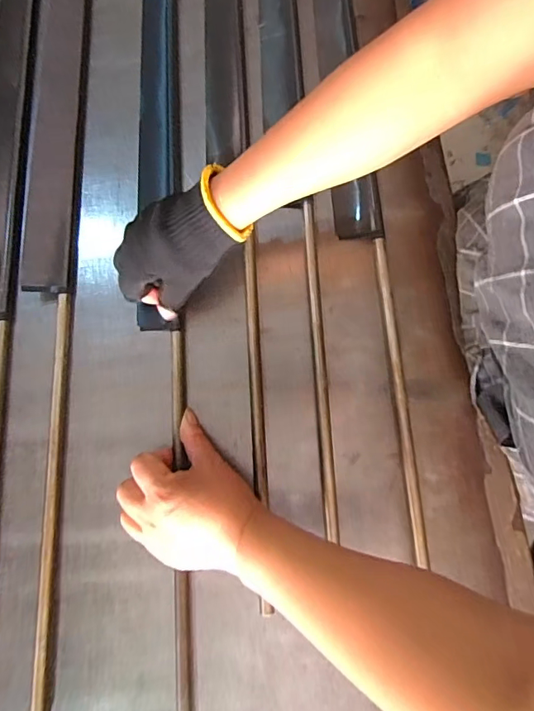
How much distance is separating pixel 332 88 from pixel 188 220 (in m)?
0.150

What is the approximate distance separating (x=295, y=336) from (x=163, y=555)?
0.217 m

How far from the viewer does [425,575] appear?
329 mm

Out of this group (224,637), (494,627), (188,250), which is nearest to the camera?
(494,627)

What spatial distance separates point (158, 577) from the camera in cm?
44.4

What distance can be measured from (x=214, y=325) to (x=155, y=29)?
37.9cm

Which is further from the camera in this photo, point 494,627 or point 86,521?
point 86,521

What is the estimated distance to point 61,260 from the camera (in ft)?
1.487

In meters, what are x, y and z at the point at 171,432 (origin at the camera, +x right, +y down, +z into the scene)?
(-0.088, 0.064, 0.440)

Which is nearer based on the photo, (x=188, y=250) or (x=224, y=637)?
(x=188, y=250)

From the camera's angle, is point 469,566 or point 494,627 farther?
point 469,566

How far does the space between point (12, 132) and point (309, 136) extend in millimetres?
359

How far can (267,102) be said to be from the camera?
477 mm

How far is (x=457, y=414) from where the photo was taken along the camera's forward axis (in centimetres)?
45.9

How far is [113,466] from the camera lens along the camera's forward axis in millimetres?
449

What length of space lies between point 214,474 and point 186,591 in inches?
4.21

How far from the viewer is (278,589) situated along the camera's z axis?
1.143 feet

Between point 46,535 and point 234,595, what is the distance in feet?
0.557

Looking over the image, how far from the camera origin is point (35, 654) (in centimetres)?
43.2

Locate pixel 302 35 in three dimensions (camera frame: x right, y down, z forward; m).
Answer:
(0.044, -0.388, 0.499)

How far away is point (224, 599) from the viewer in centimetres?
44.5

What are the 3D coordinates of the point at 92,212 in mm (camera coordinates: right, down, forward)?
(-185, -152, 461)

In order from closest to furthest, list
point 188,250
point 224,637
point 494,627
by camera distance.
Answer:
point 494,627 → point 188,250 → point 224,637
